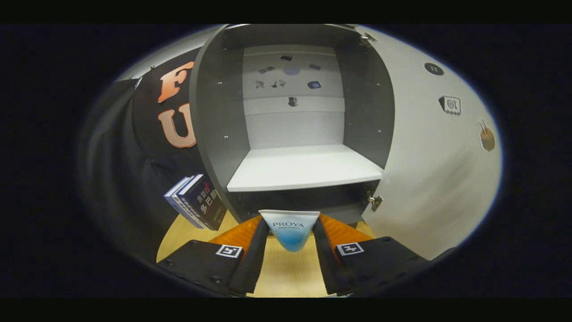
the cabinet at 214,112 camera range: 26.0 centimetres
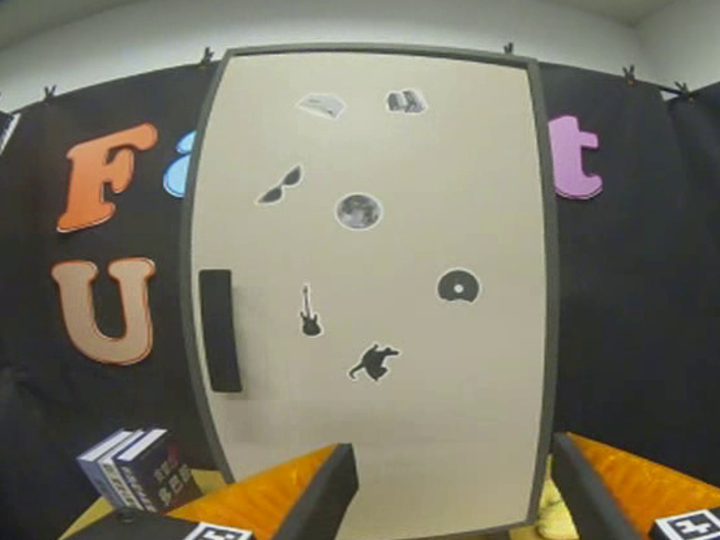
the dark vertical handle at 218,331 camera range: 29.7 centimetres
